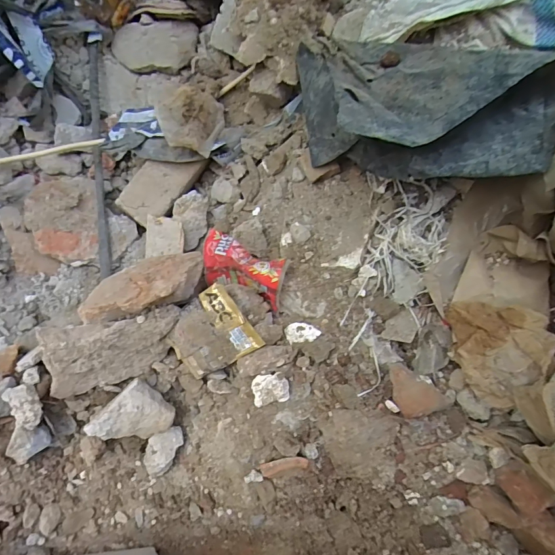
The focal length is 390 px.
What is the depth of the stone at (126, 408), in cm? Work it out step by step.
Endpoints: (87, 435), (145, 382)
True size ≈ 9.3 cm
Apparent size = √((145 − 87)² + (435 − 382)²) = 79 px
Distance = focal length × true size / apparent size = 390 × 9.3 / 79 = 45.9 cm
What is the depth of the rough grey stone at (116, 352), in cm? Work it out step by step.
Endpoints: (36, 338), (180, 313)
True size ≈ 17.4 cm
Apparent size = √((180 − 36)² + (338 − 313)²) = 146 px
Distance = focal length × true size / apparent size = 390 × 17.4 / 146 = 46.5 cm
